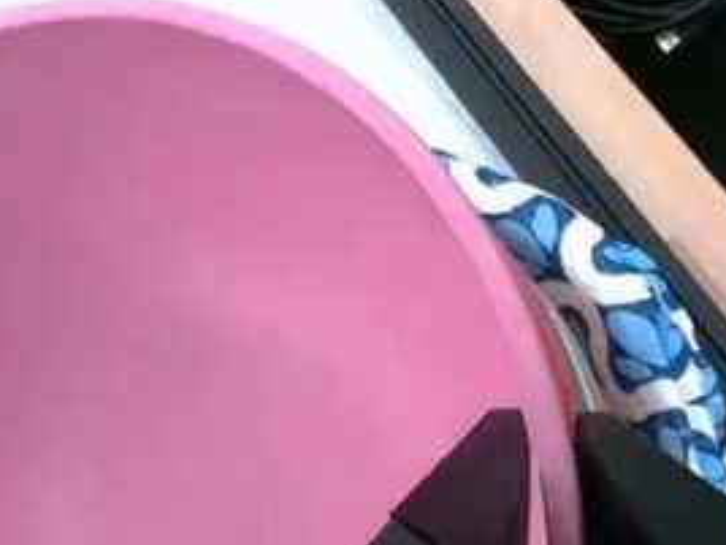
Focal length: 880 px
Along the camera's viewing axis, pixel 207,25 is 11.4 cm out.
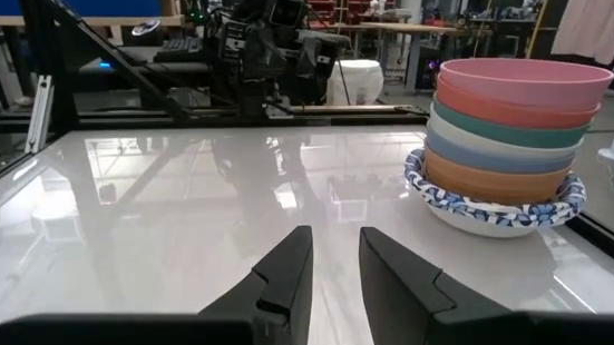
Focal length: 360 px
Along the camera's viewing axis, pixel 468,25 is 421.2 cm out.
